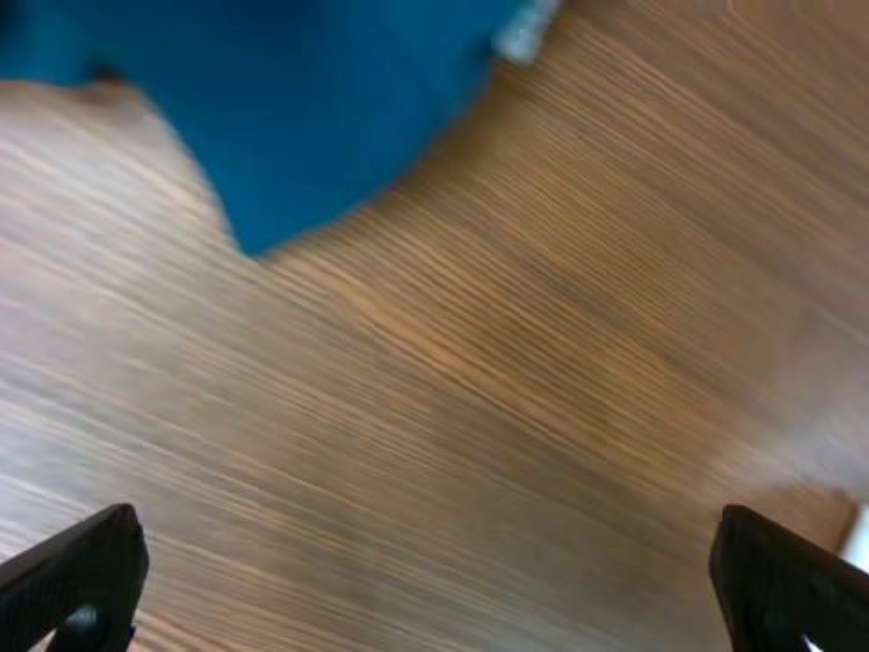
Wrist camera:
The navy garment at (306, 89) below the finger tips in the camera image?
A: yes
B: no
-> B: no
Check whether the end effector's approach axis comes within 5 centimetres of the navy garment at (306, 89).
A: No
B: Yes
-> A: No
